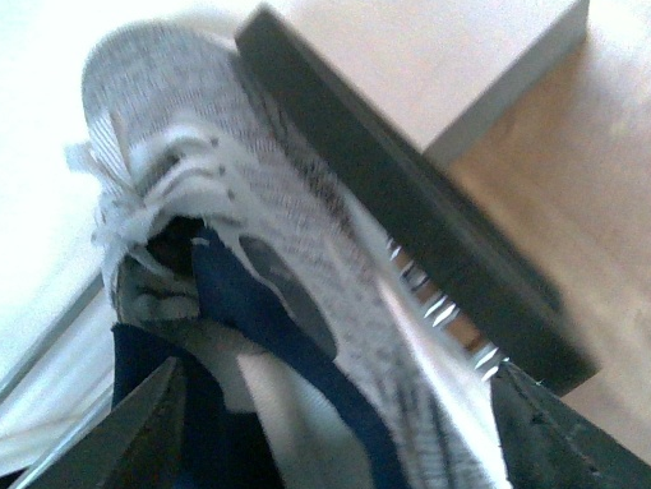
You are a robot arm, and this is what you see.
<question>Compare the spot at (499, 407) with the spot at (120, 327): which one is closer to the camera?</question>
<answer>That's the spot at (499, 407).</answer>
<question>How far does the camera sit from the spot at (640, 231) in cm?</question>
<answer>61 centimetres, roughly.</answer>
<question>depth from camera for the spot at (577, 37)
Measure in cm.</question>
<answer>Depth: 66 centimetres.</answer>
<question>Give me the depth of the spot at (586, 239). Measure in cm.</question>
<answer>About 63 centimetres.</answer>
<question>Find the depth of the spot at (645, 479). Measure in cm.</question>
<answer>The spot at (645, 479) sits about 7 centimetres away.</answer>
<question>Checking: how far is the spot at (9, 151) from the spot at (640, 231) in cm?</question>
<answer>Roughly 63 centimetres.</answer>
